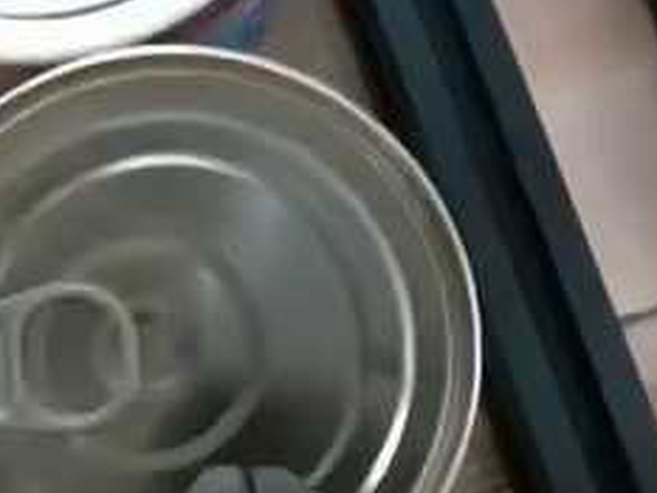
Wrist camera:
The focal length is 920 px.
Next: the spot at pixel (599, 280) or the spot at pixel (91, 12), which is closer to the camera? The spot at pixel (91, 12) is the nearer one.
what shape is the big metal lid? round, with circular ridges
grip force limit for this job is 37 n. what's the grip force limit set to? the grip force limit is 37 n.
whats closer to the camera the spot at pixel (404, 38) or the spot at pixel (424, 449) Should be the spot at pixel (424, 449).
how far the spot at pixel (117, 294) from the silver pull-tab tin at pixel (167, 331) Looks like 0.9cm.
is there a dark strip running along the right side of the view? yes, a dark strip runs diagonally down the right side.
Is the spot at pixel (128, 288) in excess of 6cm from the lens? yes
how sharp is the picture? pretty soft and blurry
